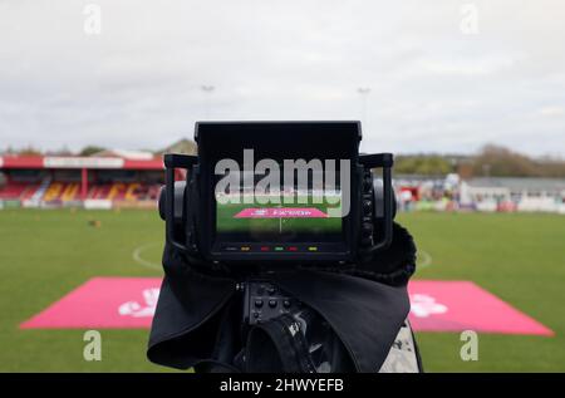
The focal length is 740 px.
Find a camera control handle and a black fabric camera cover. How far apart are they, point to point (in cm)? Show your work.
Camera control handle: pixel (387, 193), depth ≈ 91.4 cm
Black fabric camera cover: pixel (325, 291), depth ≈ 91.0 cm
Difference across the image ≈ 14.3 cm
Depth difference = 91.4 - 91.0 = 0.4 cm
Straight-line distance = √(difference across the image² + depth difference²) = √(14.3² + 0.4²) = 14.3 cm
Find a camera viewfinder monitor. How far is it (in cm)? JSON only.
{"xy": [278, 190], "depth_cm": 90.9}
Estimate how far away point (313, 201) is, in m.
0.902
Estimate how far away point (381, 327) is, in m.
0.888
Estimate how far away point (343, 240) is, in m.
0.905
